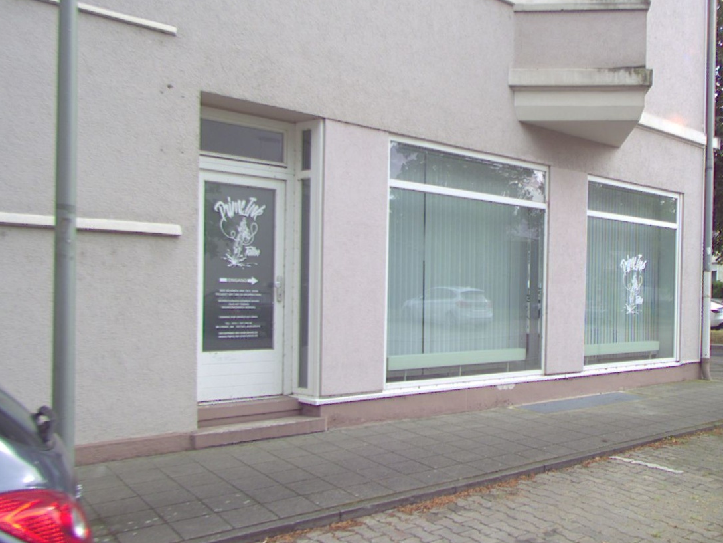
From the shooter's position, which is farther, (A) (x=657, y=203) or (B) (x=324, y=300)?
(A) (x=657, y=203)

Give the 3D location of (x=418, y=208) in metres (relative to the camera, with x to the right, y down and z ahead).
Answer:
(0.67, -0.70, 7.63)

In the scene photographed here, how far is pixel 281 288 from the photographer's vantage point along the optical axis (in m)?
6.70

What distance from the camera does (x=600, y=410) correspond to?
297 inches

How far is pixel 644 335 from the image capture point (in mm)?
10140

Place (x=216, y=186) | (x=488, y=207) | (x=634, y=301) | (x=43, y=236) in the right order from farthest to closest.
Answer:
(x=634, y=301) → (x=488, y=207) → (x=216, y=186) → (x=43, y=236)

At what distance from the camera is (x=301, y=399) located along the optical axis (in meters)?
6.57

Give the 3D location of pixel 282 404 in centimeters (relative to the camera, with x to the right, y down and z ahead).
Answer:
(-76, 125, 651)

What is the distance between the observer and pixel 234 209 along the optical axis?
21.2 ft

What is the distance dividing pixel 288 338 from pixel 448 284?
7.14ft

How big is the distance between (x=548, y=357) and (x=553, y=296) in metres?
0.77

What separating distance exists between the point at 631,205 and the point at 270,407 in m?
6.61

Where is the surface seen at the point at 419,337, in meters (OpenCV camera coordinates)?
(0.68, 0.74, 7.64)

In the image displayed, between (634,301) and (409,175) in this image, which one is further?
(634,301)

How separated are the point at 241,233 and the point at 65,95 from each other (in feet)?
8.89

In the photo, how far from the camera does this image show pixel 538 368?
27.1 ft

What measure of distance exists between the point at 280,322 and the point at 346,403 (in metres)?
1.03

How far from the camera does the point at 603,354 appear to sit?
953cm

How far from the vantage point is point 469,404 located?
296 inches

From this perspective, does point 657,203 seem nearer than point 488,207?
No

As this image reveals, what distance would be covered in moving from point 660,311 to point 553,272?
10.6 ft

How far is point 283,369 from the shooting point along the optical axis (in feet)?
22.1

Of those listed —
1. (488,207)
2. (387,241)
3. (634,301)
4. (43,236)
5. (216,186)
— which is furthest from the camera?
(634,301)
